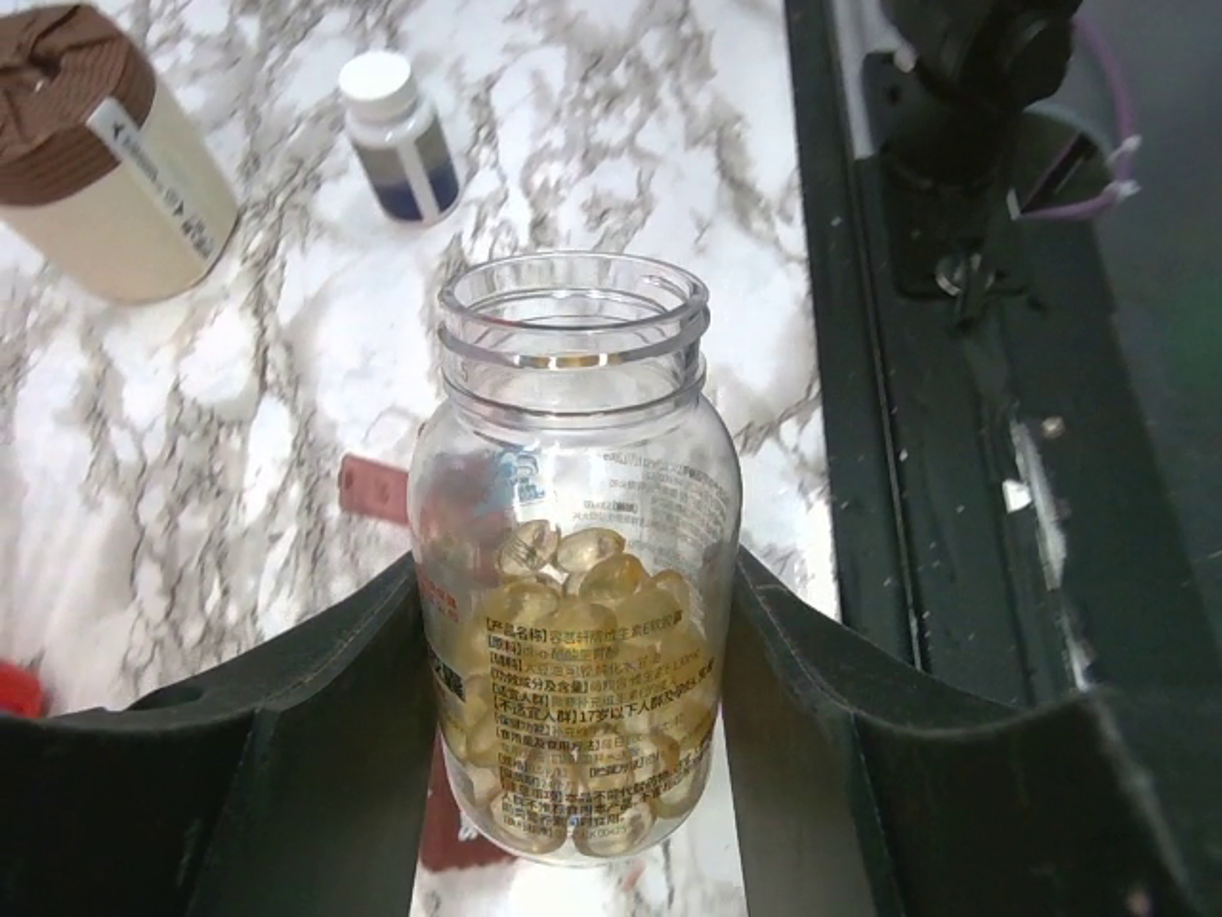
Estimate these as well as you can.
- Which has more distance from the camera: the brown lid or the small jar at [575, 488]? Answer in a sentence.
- It would be the brown lid.
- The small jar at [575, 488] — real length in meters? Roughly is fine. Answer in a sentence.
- I'd put the small jar at [575, 488] at 0.09 m.
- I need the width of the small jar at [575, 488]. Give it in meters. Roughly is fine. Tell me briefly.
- Maybe 0.05 m.
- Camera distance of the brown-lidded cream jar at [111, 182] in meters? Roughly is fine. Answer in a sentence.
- The brown-lidded cream jar at [111, 182] sits about 0.37 m away.
